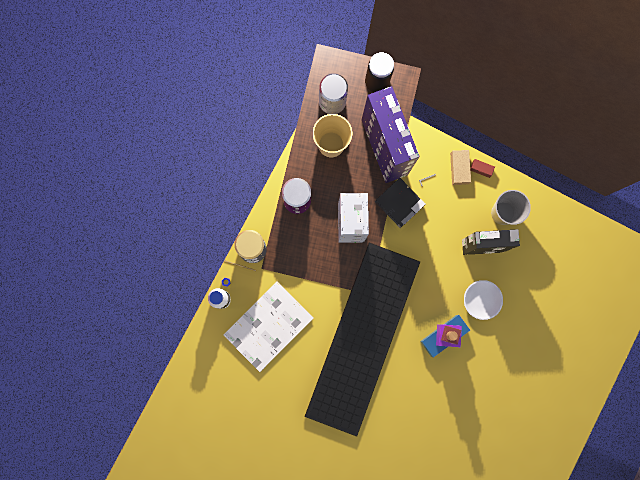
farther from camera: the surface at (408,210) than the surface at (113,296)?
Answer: No
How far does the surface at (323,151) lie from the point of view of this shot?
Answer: About 6.2 feet.
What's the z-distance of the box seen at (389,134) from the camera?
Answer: About 5.8 feet from the camera.
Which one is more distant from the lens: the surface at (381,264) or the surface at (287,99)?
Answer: It's the surface at (287,99).
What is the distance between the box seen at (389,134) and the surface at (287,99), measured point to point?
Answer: About 4.0 feet, straight-line.
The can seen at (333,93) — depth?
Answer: It's about 6.1 feet away.
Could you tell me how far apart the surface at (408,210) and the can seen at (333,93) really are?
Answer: Best guess: 1.1 feet.
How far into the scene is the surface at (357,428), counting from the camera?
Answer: Maybe 6.2 feet.
